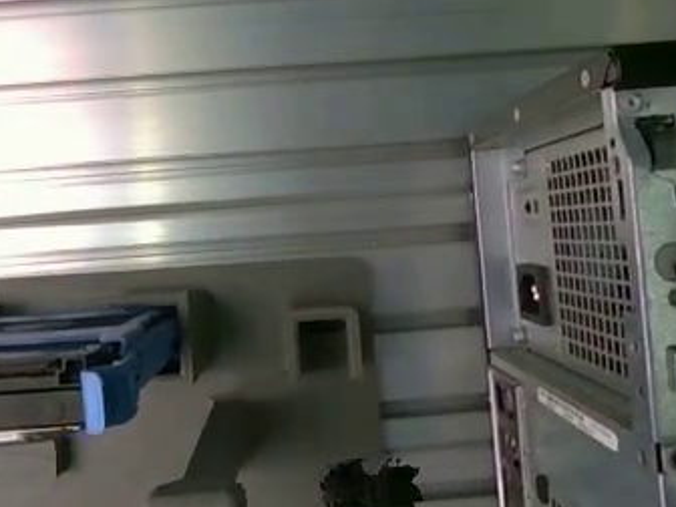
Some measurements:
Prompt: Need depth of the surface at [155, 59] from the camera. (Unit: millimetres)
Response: 364

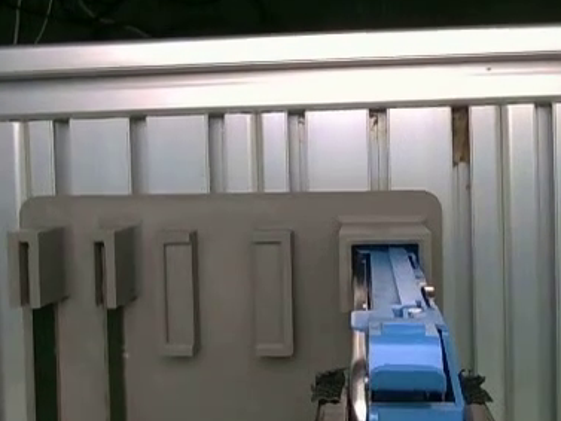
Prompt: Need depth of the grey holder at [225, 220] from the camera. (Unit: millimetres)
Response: 288

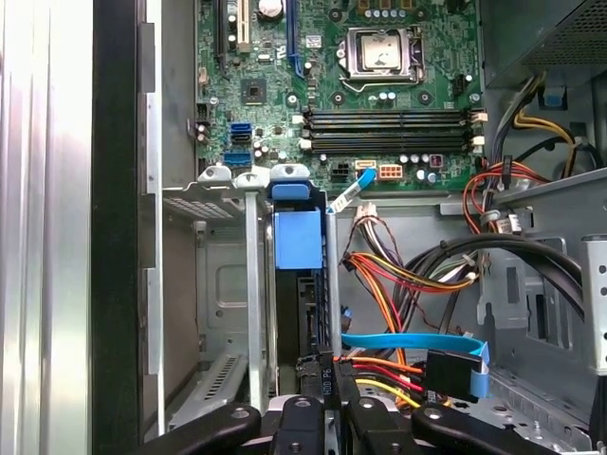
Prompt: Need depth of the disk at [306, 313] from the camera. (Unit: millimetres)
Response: 176

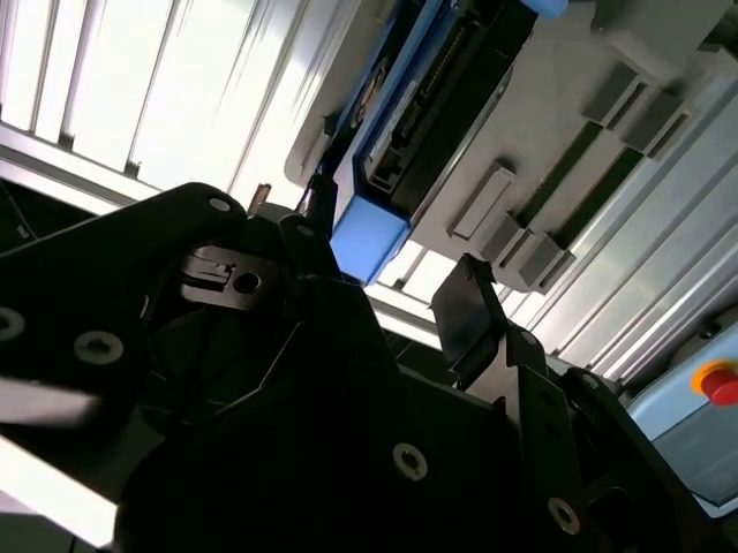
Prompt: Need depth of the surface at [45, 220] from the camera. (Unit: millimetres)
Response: 1118

